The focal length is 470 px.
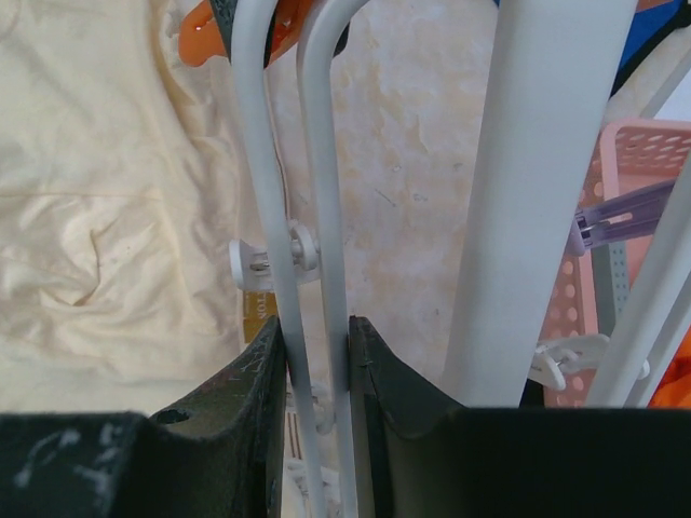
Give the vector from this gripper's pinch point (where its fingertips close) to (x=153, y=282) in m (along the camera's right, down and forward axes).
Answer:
(-0.102, -0.008, 0.114)

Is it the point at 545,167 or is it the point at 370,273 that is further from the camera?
the point at 370,273

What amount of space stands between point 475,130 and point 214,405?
306 millimetres

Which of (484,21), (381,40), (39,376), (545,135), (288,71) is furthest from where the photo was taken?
(484,21)

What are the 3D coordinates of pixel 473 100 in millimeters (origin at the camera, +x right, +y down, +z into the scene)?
(92, -114, 338)

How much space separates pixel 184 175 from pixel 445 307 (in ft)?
0.615

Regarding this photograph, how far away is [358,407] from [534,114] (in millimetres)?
76

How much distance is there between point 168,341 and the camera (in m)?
0.263

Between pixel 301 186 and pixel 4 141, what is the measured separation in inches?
6.54

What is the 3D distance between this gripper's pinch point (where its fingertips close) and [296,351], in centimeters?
2.7

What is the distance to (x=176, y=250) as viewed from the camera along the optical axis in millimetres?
268

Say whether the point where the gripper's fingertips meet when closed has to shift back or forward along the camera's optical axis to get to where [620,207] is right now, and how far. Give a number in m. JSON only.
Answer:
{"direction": "forward", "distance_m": 0.021}

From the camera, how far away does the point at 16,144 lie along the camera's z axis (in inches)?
9.88

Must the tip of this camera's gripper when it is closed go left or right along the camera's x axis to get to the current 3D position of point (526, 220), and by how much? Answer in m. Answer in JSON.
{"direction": "right", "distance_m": 0.051}

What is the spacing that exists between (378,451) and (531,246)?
0.068 m

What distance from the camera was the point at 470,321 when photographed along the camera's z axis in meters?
0.133

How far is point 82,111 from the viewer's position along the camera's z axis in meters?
0.261

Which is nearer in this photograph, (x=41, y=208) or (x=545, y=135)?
(x=545, y=135)

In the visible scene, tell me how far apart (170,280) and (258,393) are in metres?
0.199

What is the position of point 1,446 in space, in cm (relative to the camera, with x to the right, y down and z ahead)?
(-2.4, 1.3, 3.2)

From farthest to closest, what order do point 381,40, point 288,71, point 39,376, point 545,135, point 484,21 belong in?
point 484,21 → point 381,40 → point 288,71 → point 39,376 → point 545,135

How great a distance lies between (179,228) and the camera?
26.7 cm

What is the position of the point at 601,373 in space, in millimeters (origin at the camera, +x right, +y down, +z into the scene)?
(92, 41, 168)

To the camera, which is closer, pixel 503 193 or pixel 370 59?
pixel 503 193

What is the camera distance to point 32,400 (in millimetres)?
244

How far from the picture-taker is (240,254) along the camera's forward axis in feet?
0.365

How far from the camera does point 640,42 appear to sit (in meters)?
0.361
